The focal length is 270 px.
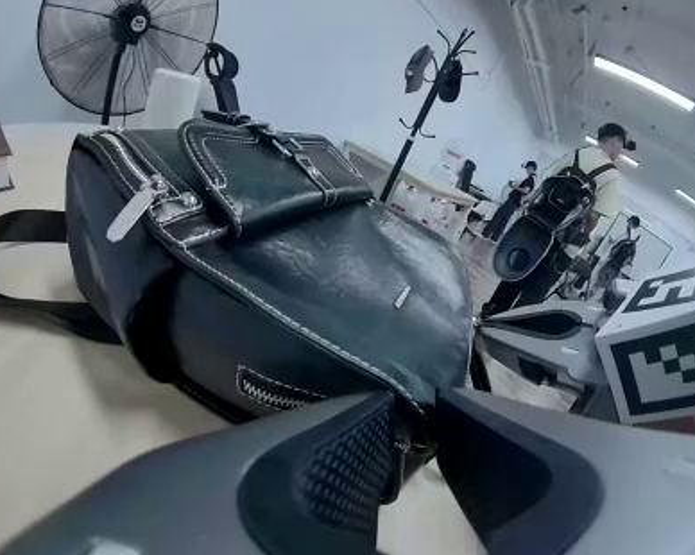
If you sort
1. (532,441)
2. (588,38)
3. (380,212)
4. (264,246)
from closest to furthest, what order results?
(532,441)
(264,246)
(380,212)
(588,38)

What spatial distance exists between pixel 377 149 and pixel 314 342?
262.7cm

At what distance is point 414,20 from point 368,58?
23.72 inches

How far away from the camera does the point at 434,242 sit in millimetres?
269

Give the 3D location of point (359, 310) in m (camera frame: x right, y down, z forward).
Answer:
(0.007, 0.020, 0.160)

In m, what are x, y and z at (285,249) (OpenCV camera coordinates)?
(-0.037, -0.016, 0.164)

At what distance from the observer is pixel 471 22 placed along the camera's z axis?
1905 mm

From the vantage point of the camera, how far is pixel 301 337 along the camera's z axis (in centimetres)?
11.4

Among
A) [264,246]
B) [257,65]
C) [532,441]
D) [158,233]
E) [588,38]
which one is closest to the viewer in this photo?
[532,441]

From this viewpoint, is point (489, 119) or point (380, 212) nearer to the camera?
point (380, 212)

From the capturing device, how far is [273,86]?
1.521 metres

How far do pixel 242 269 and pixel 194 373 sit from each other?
0.210 ft

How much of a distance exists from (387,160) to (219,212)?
2.129 metres

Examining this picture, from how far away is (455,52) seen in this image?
1219 mm

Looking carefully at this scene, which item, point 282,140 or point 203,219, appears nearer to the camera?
point 203,219

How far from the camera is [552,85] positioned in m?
2.646

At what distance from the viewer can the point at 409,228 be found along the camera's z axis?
0.276 metres

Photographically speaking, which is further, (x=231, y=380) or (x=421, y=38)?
(x=421, y=38)

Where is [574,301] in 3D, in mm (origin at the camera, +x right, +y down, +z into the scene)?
(201, 25, 189)

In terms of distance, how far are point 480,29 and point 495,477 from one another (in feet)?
11.829

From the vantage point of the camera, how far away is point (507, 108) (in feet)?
10.162

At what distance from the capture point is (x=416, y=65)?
118.3cm

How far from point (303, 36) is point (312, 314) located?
2011 mm
